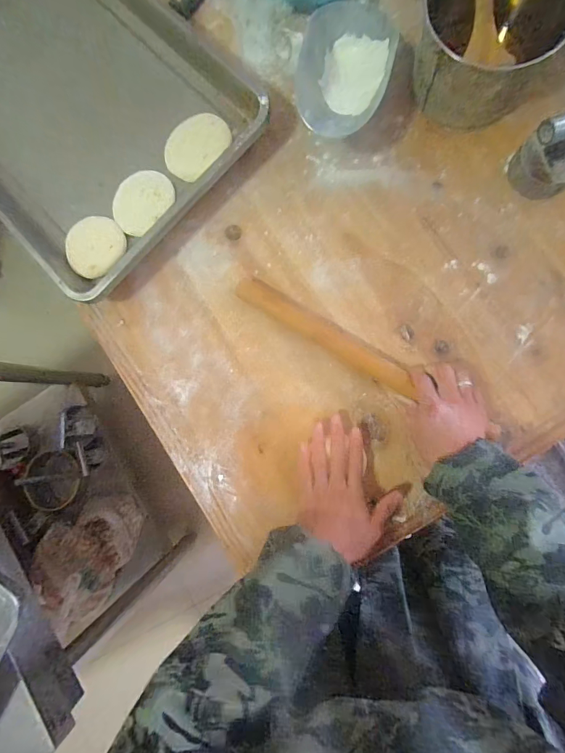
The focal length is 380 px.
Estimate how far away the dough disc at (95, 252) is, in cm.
56.1
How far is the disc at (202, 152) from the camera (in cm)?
57.4
